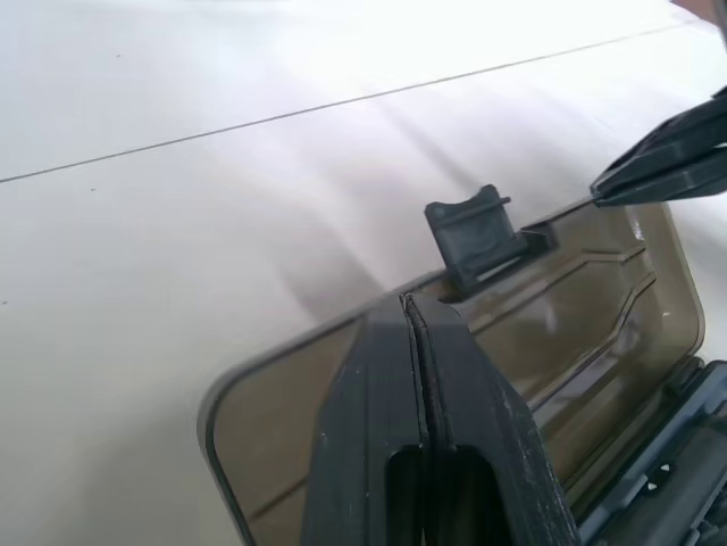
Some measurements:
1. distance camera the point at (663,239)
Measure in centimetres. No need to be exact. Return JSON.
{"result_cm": 22}
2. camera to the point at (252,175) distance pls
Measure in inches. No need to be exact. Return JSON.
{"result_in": 8}
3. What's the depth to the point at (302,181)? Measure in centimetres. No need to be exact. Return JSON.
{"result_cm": 21}
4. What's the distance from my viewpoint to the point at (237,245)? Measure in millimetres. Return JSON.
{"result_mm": 179}
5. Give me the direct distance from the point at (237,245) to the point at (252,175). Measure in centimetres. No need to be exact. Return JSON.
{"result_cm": 4}
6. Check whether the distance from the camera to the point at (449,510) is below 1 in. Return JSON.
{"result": false}
